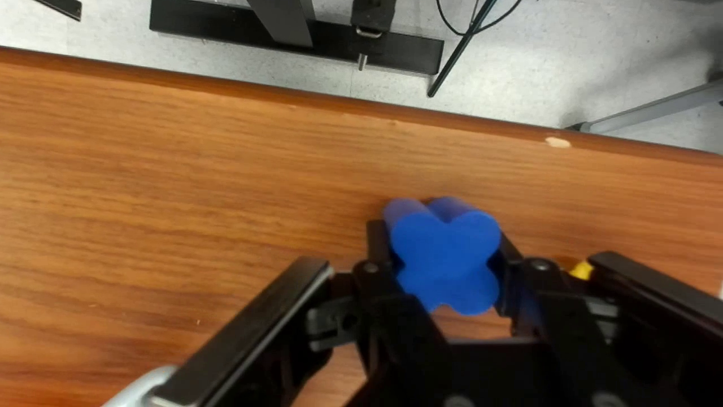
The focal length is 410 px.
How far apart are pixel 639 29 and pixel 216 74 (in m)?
0.898

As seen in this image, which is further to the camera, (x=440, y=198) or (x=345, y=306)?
(x=440, y=198)

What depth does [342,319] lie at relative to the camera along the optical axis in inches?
4.67

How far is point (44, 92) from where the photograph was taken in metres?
0.172

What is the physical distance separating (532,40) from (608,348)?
922 mm

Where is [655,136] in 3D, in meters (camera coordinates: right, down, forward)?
(0.618, -0.145, 0.877)

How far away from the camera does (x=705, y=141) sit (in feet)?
2.880

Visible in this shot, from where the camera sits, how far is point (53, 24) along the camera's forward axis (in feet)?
2.889

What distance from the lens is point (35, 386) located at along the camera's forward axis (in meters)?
0.191

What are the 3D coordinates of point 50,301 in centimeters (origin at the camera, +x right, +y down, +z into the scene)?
(-13.9, 4.3, 18.5)

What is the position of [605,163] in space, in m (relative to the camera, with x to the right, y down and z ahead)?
(0.107, -0.019, 0.183)

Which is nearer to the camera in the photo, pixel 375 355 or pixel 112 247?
pixel 375 355

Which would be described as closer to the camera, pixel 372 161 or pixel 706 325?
pixel 706 325

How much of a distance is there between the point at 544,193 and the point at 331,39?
779mm

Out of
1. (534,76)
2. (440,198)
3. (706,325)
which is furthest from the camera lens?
(534,76)

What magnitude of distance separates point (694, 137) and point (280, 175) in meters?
1.022

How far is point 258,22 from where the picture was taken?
0.870 metres

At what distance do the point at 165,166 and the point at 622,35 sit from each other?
992 mm

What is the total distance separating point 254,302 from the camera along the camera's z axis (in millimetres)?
108

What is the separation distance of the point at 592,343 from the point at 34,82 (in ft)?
0.714

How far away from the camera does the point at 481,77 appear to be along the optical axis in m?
0.877

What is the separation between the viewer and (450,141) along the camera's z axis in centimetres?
18.1

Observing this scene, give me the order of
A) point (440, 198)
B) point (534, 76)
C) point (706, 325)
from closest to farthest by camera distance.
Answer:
point (706, 325), point (440, 198), point (534, 76)
